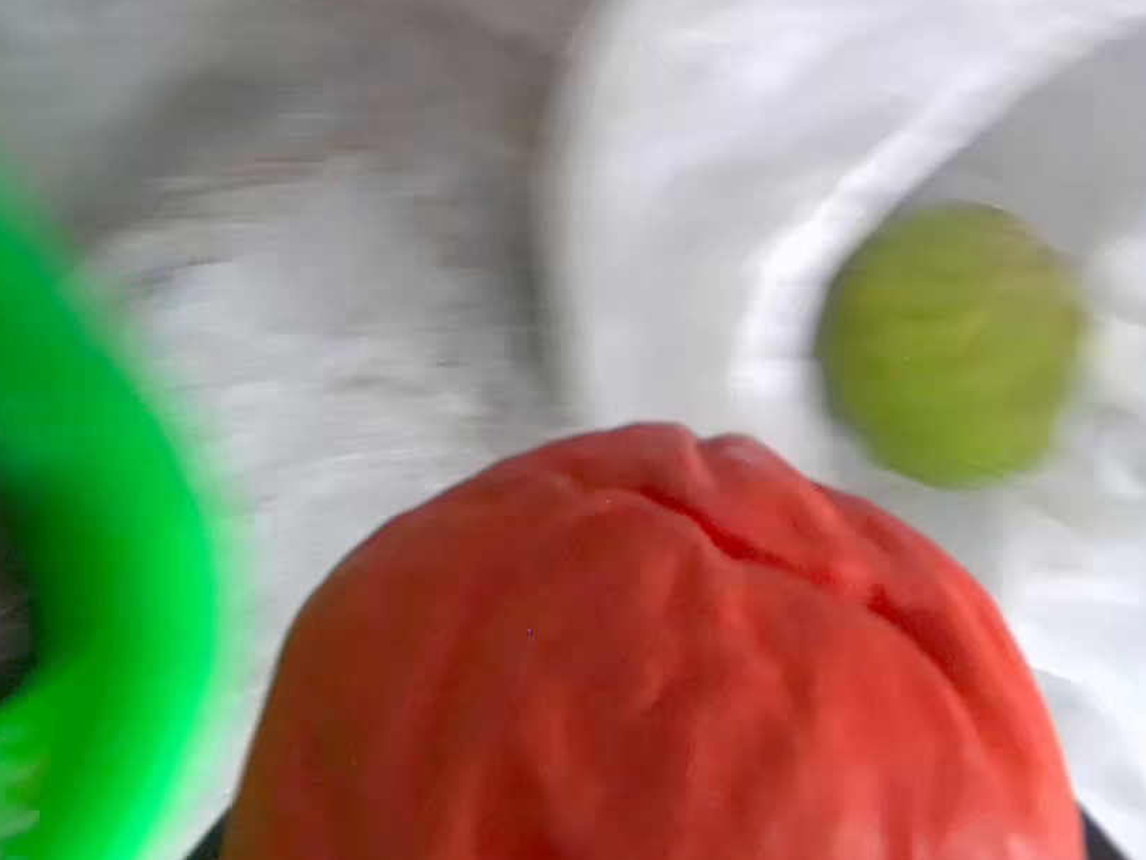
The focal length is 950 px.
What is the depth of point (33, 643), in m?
0.212
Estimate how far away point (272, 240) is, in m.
0.289
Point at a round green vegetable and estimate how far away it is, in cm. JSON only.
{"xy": [952, 343], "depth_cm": 32.2}
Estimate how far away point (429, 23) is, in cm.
32.5
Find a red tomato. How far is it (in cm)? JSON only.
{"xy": [652, 747], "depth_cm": 6.3}
